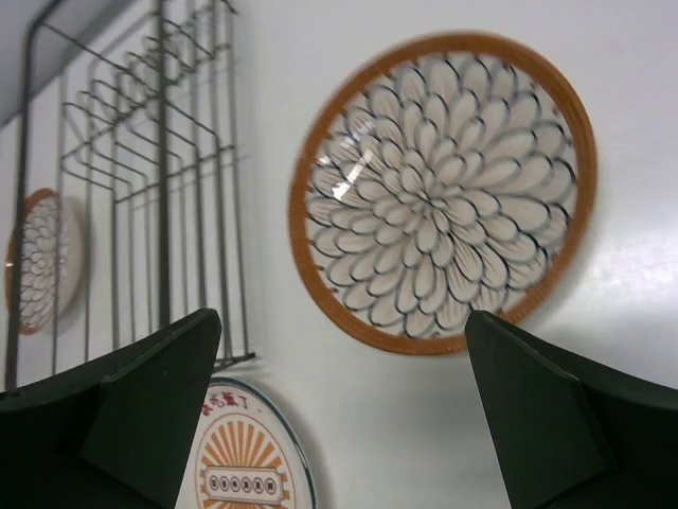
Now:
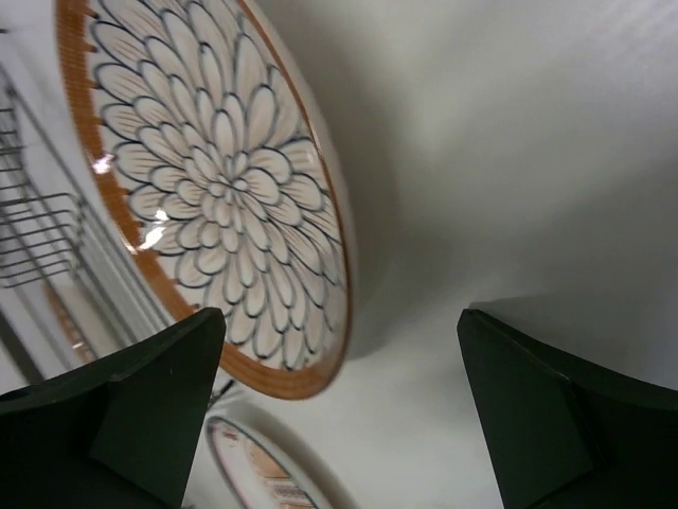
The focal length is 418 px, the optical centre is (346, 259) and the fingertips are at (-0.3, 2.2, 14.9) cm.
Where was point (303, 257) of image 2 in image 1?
[463, 267]
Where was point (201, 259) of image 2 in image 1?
[343, 238]
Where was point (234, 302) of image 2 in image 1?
[358, 279]
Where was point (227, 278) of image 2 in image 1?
[360, 260]
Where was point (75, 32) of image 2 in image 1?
[390, 62]
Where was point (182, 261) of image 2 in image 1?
[325, 231]
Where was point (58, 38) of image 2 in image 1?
[378, 58]
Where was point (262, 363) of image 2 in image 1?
[376, 328]
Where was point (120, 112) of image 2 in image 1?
[362, 117]
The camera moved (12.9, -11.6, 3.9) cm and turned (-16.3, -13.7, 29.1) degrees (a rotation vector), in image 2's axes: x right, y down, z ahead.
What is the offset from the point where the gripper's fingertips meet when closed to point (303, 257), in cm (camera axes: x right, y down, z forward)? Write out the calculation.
Match in image 1: (463, 267)
Lens distortion: small
Without the rotation = (463, 267) rotated by (16.3, 13.7, -29.1) degrees = (542, 48)
Shift in x = 542 - 303 = 239 px
Pixels from centre = 542 - 346 = 196 px
Depth = (focal length * move right - pixels from centre * move ahead) / shift = (418 * 12.9 - 196 * 3.9) / 239 = (5392.2 - 764.4) / 239 = 4627.8 / 239 = 19.4 cm
Right of the camera = (x - centre x) * depth / focal length = (303 - 346) * 19.4 / 418 = -2.0 cm
Down from the camera = (y - centre y) * depth / focal length = (257 - 259) * 19.4 / 418 = -0.1 cm
Offset = (right, down, depth) - fingertips = (-2.0, -0.1, 19.4) - (-0.3, 2.2, 14.9) = (-1.7, -2.3, 4.5) cm
Would the fingertips close on that exact spot? no
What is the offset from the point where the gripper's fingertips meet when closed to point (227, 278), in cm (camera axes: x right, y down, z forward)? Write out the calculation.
Match in image 1: (360, 260)
Lens distortion: small
Without the rotation = (360, 260) rotated by (16.3, 13.7, -29.1) degrees = (429, 106)
Shift in x = 429 - 227 = 202 px
Pixels from centre = 429 - 346 = 83 px
Depth = (focal length * move right - pixels from centre * move ahead) / shift = (418 * 12.9 - 83 * 3.9) / 202 = (5392.2 - 323.7) / 202 = 5068.5 / 202 = 25.1 cm
Right of the camera = (x - centre x) * depth / focal length = (227 - 346) * 25.1 / 418 = -7.1 cm
Down from the camera = (y - centre y) * depth / focal length = (278 - 259) * 25.1 / 418 = 1.1 cm
Offset = (right, down, depth) - fingertips = (-7.1, 1.1, 25.1) - (-0.3, 2.2, 14.9) = (-6.8, -1.1, 10.2) cm
Would the fingertips close on that exact spot? no
